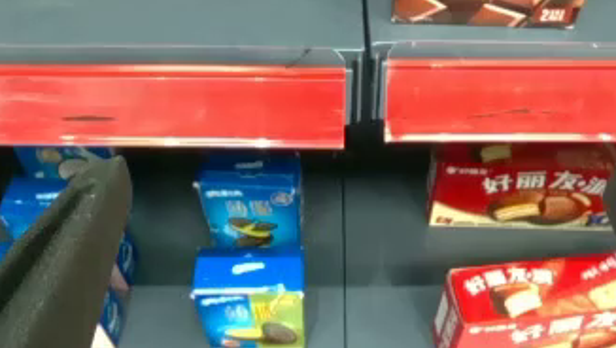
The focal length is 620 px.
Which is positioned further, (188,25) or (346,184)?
(346,184)

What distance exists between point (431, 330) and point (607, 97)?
380 millimetres

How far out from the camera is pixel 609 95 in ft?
0.991

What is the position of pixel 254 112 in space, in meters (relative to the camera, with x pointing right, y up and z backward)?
(-0.027, 0.031, -0.317)

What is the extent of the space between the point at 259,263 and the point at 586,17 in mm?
339

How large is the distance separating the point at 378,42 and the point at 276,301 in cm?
29.8

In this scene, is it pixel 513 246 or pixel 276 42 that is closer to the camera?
pixel 276 42

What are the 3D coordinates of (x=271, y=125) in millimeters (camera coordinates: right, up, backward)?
(-18, 25, -320)

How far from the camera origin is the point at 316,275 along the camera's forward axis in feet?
2.202

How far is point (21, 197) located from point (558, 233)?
579 millimetres

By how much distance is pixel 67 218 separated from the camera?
10.3 cm

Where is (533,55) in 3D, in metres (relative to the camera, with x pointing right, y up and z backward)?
(0.112, 0.058, -0.301)

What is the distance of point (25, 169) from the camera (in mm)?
684

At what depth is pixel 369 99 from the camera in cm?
32.0

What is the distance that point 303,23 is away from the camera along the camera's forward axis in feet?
1.081

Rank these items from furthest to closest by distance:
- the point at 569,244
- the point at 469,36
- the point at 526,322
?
1. the point at 569,244
2. the point at 526,322
3. the point at 469,36

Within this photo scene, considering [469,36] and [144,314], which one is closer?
[469,36]

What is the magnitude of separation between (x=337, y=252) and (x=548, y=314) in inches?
9.52

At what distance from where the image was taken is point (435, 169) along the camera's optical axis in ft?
2.171

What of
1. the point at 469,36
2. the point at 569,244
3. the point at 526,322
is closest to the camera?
the point at 469,36

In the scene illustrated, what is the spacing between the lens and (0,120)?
0.325m

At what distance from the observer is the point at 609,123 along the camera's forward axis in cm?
31.0

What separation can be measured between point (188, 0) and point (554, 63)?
0.192 meters
